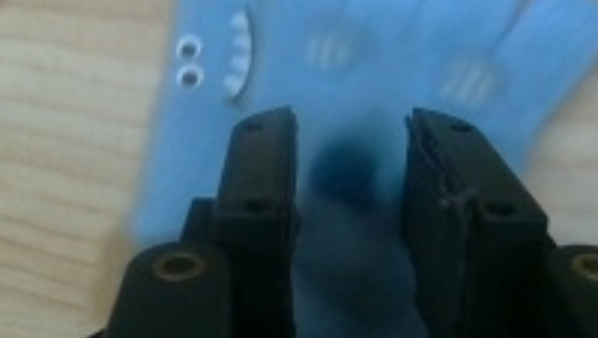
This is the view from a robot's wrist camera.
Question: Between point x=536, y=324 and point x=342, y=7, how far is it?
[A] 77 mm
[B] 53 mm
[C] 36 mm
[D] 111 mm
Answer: [A] 77 mm

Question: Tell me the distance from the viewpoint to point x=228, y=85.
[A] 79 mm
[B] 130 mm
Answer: [B] 130 mm

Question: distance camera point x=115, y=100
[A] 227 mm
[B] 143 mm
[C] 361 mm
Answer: [B] 143 mm

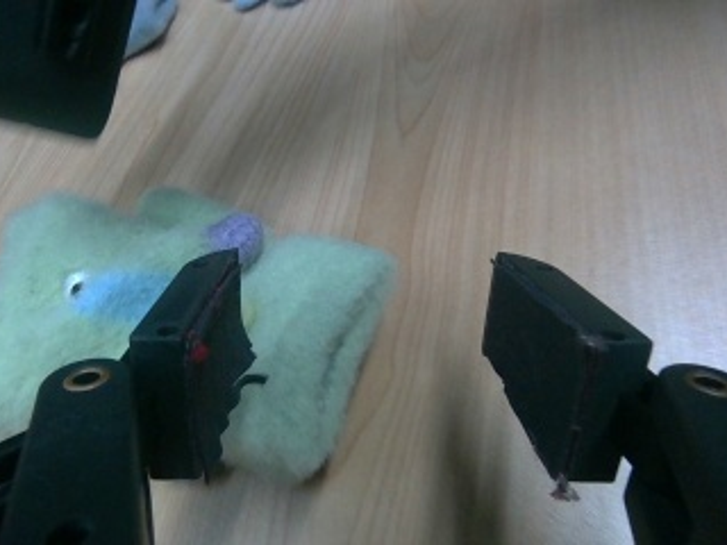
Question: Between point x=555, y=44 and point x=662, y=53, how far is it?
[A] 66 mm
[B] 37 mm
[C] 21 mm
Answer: [B] 37 mm

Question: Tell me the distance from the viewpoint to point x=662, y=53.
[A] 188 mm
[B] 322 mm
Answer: [A] 188 mm

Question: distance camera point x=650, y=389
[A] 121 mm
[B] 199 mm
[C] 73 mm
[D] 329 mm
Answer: [C] 73 mm

